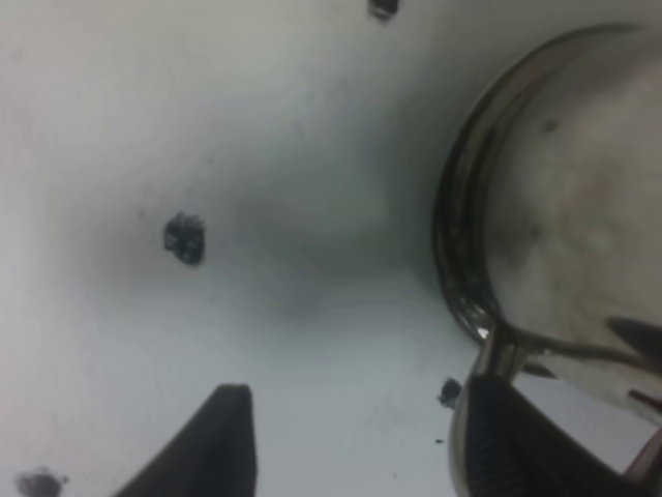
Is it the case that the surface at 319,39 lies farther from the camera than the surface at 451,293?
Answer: no
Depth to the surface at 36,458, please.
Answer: Its depth is about 153 millimeters.
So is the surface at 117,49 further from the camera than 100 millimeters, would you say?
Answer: yes
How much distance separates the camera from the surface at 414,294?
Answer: Looks like 167 millimeters.
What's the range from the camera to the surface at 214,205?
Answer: Close to 148 millimeters.
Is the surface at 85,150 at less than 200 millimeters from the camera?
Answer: yes
